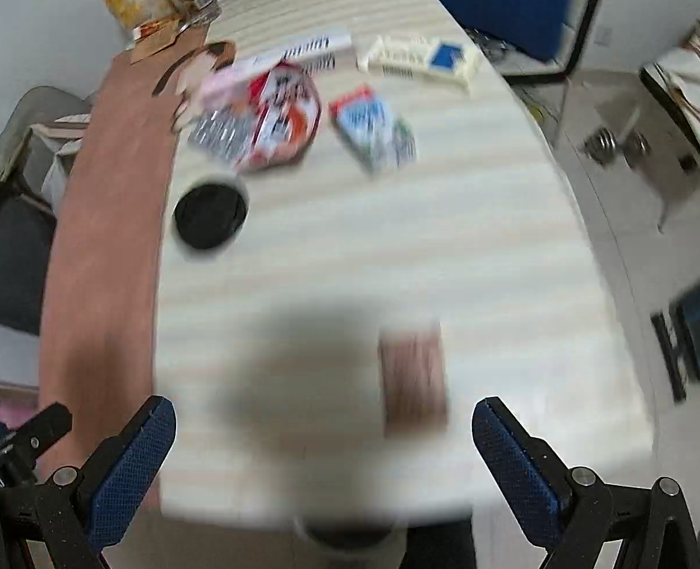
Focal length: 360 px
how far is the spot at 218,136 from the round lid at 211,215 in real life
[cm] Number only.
12.3
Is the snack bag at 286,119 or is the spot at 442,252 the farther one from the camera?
snack bag
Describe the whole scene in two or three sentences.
A gripper with two open, blue-padded jaws is above a pale, striped tabletop with a pinkish-brown strip along its left side. A blurry brownish rectangular item lies near the jaws, with a round black object farther up and several colourful packets and boxes toward the far end. Chairs stand to the left, and a tiled floor with a dumbbell on it is visible to the right.
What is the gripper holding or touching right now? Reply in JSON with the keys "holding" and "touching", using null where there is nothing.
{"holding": null, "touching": null}
